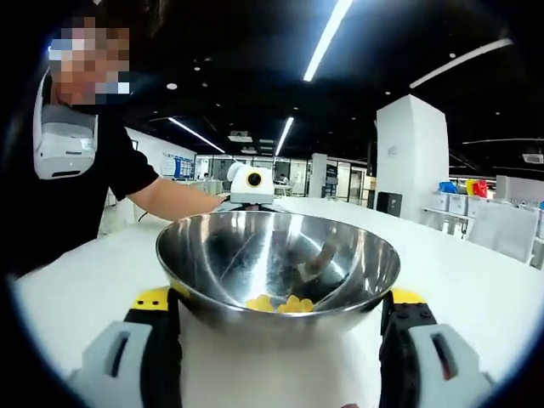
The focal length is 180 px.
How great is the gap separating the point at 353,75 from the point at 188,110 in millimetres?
3889

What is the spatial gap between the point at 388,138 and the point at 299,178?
359.5cm

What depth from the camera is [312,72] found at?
2.137 meters

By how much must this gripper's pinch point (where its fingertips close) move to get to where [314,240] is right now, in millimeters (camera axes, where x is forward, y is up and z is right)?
(85, 12, 30)

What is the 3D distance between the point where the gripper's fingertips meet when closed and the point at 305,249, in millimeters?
84

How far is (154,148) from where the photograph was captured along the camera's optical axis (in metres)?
5.055

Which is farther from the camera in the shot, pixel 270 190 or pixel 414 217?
pixel 414 217

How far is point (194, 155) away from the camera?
237.70 inches

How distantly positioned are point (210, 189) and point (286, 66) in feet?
17.974

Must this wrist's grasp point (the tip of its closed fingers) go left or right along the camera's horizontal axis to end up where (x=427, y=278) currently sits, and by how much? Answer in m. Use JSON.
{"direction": "right", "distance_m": 0.251}

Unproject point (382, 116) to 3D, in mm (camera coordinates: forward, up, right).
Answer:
(2735, 1685, 1953)

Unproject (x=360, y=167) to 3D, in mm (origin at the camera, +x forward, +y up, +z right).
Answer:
(5734, 1286, 2782)

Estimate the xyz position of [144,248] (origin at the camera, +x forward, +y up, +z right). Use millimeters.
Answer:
(280, -90, -277)

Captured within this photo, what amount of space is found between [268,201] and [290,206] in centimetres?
72.4

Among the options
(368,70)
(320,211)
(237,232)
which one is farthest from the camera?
(368,70)

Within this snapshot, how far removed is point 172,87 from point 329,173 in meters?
5.218

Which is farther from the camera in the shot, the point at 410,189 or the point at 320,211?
the point at 410,189

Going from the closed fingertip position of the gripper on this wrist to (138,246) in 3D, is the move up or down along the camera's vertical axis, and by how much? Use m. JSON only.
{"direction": "down", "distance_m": 0.032}

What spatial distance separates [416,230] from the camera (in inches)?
22.72

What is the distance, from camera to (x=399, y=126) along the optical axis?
229.5 cm

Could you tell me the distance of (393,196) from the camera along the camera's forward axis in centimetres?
230.4

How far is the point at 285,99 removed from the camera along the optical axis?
3393 millimetres

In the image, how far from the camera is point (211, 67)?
2199 mm

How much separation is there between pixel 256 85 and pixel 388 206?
124.28 inches

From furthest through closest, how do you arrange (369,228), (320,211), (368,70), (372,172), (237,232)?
(372,172), (368,70), (320,211), (369,228), (237,232)

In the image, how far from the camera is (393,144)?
252.2 centimetres

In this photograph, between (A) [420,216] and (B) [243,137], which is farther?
(B) [243,137]
